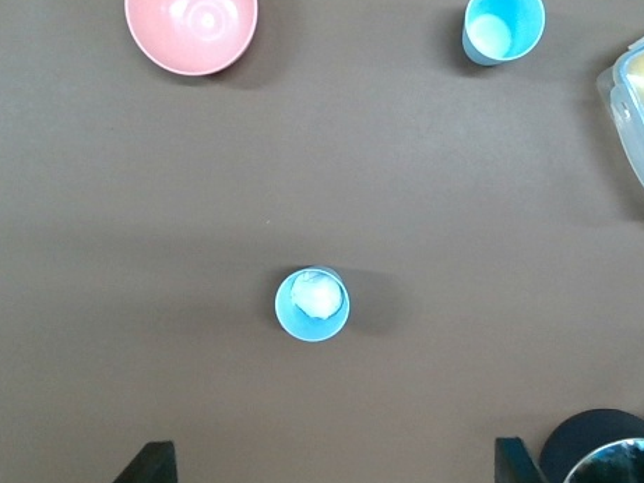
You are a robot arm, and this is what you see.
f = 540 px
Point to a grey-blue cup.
<312, 303>

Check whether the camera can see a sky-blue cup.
Yes

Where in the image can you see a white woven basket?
Not in view

